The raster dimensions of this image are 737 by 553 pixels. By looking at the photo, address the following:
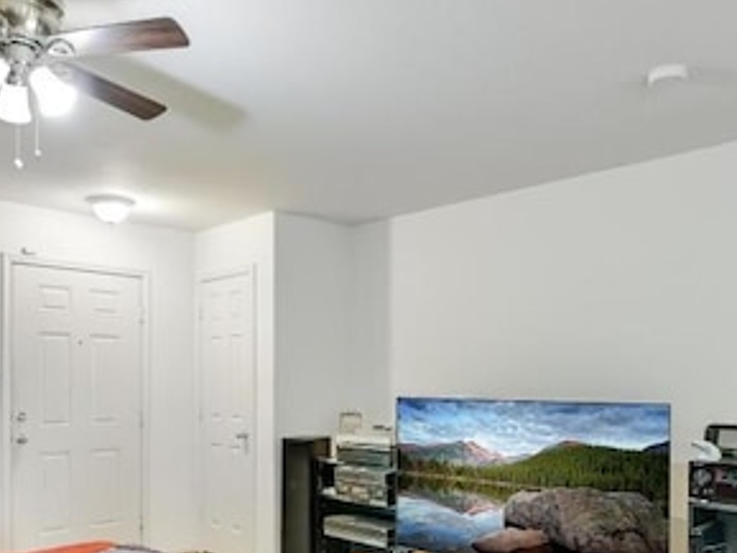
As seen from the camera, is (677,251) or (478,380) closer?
(677,251)

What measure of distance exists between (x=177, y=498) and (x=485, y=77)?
12.6ft

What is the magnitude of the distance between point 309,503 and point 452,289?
169 cm

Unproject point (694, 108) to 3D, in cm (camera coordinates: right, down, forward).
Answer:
(135, -67, 333)

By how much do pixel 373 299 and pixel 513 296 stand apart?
1153 millimetres

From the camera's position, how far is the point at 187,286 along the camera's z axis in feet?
18.3

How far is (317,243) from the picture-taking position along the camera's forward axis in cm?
529

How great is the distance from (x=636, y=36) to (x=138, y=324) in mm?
3815

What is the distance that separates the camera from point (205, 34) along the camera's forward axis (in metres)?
2.56

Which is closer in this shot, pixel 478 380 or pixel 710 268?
pixel 710 268

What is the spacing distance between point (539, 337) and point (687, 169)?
1.16 metres

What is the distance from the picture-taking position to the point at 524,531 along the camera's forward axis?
11.9 ft

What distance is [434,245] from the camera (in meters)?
5.01

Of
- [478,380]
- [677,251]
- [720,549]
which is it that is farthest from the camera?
[478,380]

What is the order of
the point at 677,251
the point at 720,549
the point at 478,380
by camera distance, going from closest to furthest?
the point at 720,549, the point at 677,251, the point at 478,380

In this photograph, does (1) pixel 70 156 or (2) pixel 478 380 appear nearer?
(1) pixel 70 156

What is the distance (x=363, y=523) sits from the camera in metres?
4.59

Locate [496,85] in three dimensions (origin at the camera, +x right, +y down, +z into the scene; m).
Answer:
(0.48, -0.71, 3.05)

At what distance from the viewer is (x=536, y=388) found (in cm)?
436

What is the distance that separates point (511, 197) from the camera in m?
4.64

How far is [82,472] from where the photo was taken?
15.7 ft

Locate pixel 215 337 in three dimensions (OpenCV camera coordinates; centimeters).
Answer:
(-115, 47, 536)

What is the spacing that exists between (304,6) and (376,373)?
10.6 feet
